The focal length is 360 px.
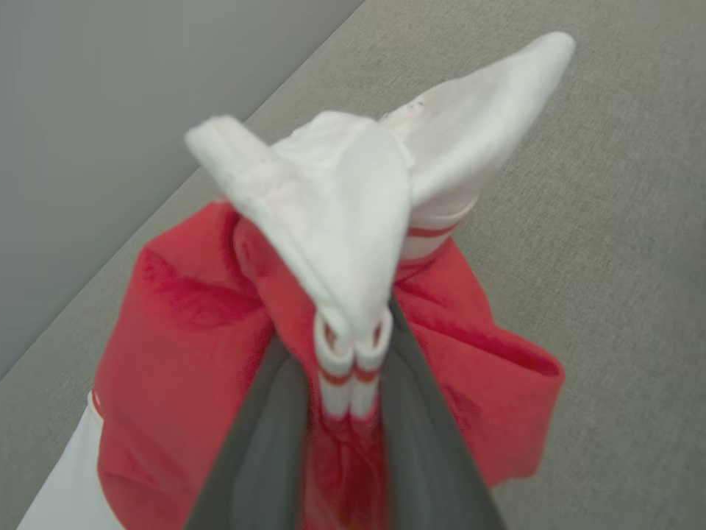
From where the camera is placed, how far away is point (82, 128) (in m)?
0.374

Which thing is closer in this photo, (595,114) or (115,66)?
(595,114)

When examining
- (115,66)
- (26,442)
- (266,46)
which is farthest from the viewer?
(266,46)

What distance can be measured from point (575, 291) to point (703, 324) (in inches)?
2.88

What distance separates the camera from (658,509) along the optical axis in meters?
0.180

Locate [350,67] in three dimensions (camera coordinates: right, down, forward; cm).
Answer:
(-0.2, -18.2, 32.3)

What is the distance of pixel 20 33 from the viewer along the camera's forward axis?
28.3 cm

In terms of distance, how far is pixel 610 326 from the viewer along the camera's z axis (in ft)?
0.692

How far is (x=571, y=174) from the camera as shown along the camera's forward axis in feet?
0.821

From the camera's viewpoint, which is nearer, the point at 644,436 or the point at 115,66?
the point at 644,436

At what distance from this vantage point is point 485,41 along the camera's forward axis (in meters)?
0.315

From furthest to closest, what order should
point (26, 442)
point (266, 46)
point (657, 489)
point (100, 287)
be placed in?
point (266, 46)
point (100, 287)
point (26, 442)
point (657, 489)

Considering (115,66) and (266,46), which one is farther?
(266,46)

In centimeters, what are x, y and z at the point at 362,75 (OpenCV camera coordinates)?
(0.9, -17.0, 31.5)

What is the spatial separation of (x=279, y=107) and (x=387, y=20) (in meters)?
0.149

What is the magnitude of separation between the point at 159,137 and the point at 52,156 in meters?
0.127

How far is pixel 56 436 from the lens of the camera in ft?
0.674

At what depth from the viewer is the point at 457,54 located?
1.019ft

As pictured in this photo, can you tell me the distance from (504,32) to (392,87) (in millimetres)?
119

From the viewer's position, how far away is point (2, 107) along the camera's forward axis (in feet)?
0.998

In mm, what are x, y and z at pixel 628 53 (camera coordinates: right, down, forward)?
(229, -176, 296)

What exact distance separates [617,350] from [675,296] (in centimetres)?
5.3

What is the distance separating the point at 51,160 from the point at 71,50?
0.123 meters
